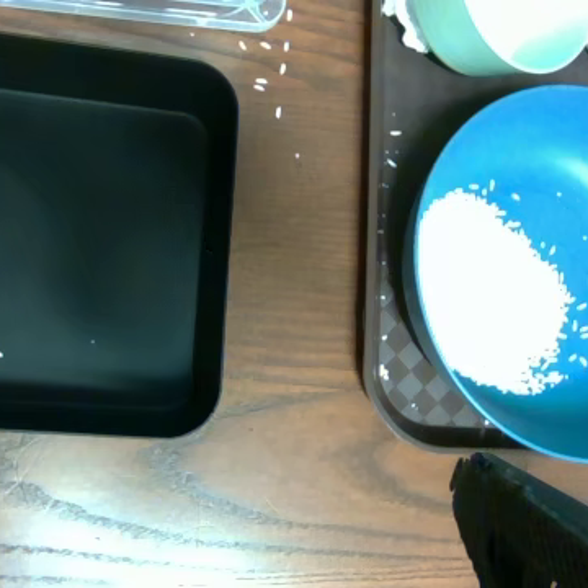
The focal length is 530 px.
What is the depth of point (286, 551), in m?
0.283
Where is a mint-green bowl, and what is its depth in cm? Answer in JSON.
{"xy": [525, 30], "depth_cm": 32.8}
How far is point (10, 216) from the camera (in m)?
0.276
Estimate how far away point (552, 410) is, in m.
0.305
